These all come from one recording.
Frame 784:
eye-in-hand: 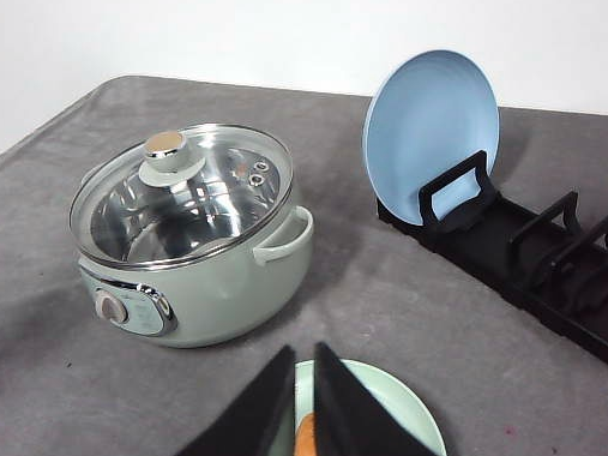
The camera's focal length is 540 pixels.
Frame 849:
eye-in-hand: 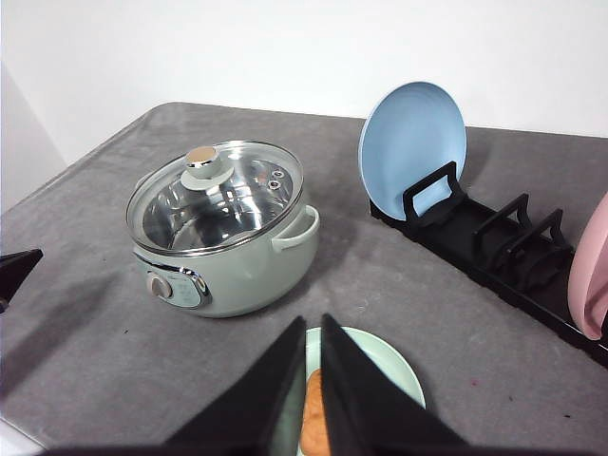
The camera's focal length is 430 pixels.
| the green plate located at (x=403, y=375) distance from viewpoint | 18in. |
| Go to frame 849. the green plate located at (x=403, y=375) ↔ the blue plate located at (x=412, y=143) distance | 14in. |
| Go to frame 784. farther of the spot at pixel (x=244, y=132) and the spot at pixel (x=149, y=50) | The spot at pixel (x=149, y=50). |
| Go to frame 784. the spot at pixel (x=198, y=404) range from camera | 21in. |
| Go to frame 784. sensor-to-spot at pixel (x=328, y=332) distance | 23in. |
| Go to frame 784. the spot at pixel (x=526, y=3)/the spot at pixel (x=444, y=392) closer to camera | The spot at pixel (x=444, y=392). |
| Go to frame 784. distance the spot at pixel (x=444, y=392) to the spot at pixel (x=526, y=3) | 22in. |
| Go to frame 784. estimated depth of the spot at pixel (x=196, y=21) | 40in. |
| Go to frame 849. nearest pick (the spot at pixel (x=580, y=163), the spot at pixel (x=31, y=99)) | The spot at pixel (x=580, y=163). |
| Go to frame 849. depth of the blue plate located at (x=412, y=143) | 26in. |
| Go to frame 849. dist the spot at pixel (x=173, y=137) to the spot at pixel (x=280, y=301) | 24in. |
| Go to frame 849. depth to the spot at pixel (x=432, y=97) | 25in. |
